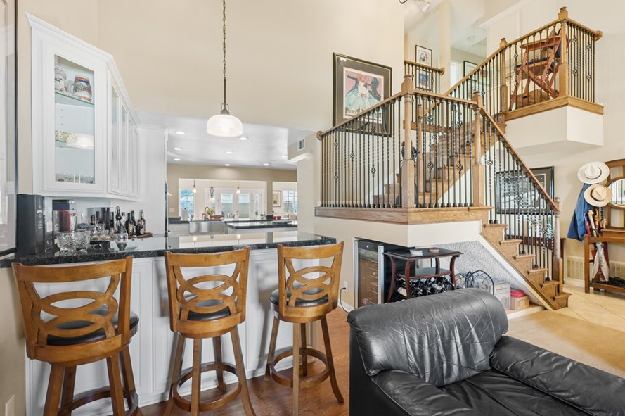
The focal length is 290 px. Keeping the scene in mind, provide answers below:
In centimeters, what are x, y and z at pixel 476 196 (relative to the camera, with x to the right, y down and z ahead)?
(177, -12, 324)

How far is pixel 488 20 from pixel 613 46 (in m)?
2.51

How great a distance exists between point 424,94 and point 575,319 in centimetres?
330

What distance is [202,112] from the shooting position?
10.9ft

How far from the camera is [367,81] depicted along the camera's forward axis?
14.1ft

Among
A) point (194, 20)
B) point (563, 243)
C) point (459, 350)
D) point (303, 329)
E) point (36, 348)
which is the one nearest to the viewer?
point (36, 348)

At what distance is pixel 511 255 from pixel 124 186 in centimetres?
428

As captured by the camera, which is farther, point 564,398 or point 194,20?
point 194,20

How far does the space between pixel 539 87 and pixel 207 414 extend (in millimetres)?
6343

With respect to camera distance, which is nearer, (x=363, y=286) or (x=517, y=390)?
(x=517, y=390)

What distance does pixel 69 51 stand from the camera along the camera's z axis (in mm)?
1794

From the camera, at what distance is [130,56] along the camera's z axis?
2.97 metres

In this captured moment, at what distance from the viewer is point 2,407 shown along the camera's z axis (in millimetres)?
1391

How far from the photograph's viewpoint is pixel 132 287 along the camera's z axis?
6.14ft

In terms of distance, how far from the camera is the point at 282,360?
236cm

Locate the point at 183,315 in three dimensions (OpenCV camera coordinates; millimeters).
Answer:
(-707, 584, 1571)

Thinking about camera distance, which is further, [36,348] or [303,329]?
[303,329]

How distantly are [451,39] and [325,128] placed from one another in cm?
557

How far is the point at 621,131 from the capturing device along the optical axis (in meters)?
4.56

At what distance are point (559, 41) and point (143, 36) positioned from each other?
5.70 meters

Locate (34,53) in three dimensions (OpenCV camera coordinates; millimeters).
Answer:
(-1590, -880, 1621)

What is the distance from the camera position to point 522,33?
19.6 feet

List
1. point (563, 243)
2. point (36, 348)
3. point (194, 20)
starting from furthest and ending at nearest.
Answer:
point (563, 243)
point (194, 20)
point (36, 348)
